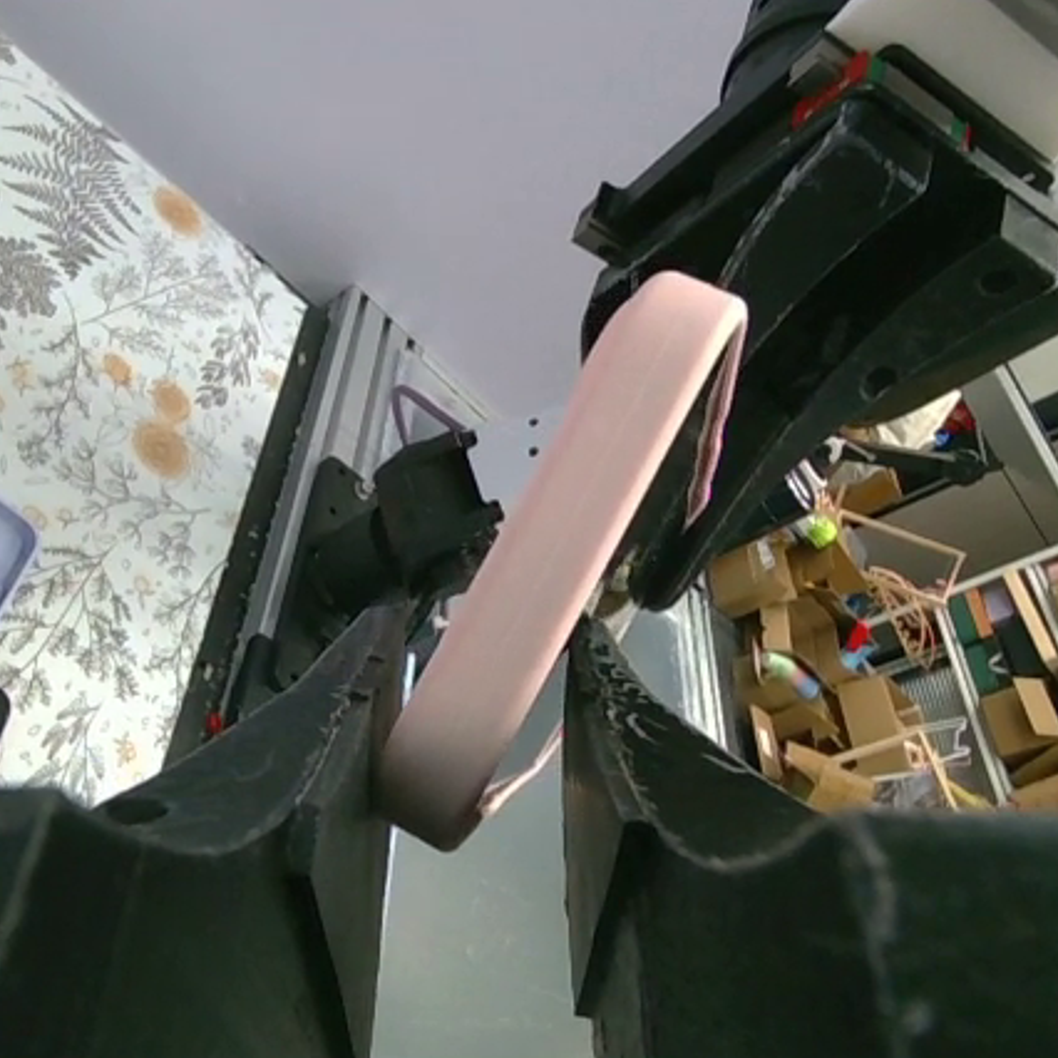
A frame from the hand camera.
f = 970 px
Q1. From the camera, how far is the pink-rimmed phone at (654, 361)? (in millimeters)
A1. 110

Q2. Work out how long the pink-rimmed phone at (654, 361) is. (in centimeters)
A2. 7

